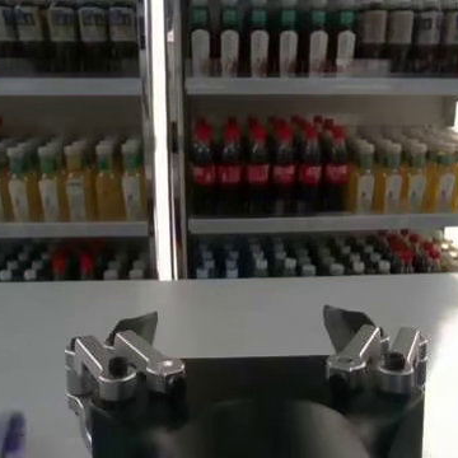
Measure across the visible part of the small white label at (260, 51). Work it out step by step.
Real size: about 10.8 cm
Opposite edges: (260, 31), (260, 76)
Apparent size = 76 - 31 = 45 px
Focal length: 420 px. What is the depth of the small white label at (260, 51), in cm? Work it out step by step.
Distance = focal length * real size / apparent size = 420 * 10.8 / 45 = 100.8 cm
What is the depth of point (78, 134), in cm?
135.7
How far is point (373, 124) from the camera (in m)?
1.440
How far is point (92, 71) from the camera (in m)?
1.061
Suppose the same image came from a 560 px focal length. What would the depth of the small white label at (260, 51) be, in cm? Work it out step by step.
Distance = focal length * real size / apparent size = 560 * 10.8 / 45 = 134.4 cm
